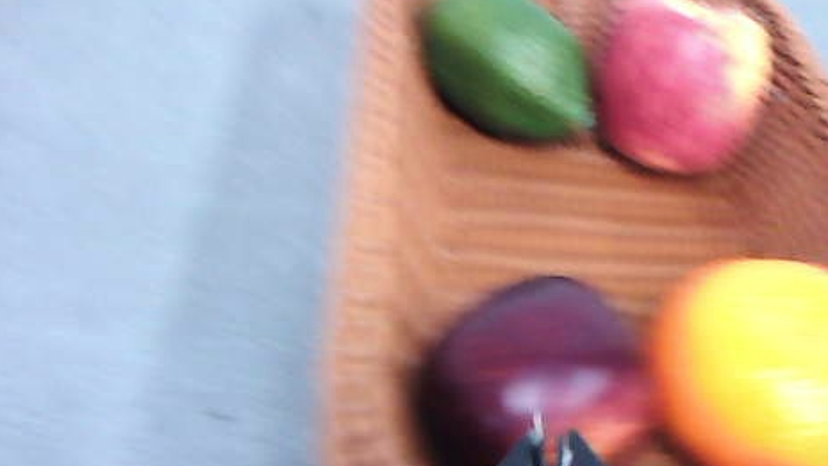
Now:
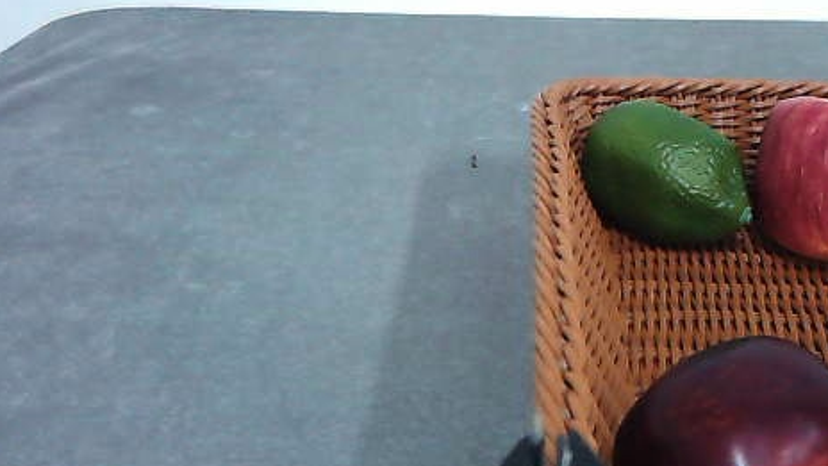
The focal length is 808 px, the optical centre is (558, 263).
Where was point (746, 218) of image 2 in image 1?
[585, 120]
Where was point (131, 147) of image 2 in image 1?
out of view
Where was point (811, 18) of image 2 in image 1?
out of view
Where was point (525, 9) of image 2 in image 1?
out of view
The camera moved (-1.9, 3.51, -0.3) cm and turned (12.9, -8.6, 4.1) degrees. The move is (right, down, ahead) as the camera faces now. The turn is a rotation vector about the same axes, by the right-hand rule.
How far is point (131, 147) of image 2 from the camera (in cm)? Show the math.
Same point in image 1: out of view, so can't triangulate
Depth ≈ 46.9 cm
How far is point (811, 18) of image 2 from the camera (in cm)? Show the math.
Same point in image 1: out of view, so can't triangulate
Depth ≈ 71.5 cm
